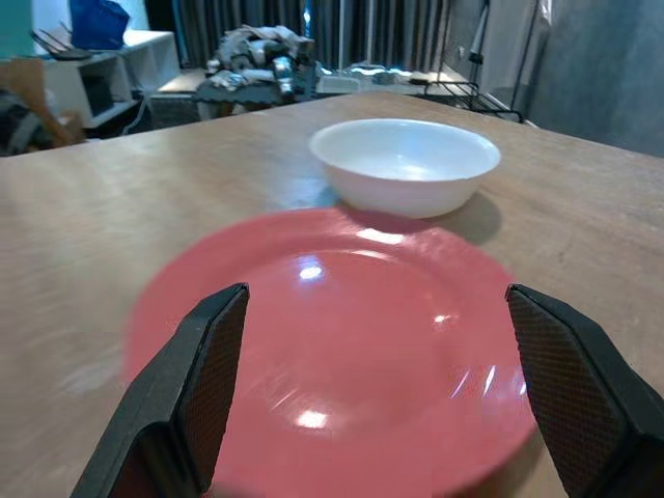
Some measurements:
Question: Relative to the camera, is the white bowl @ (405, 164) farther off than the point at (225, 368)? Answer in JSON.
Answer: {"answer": true}

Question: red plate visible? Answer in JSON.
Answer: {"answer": true}

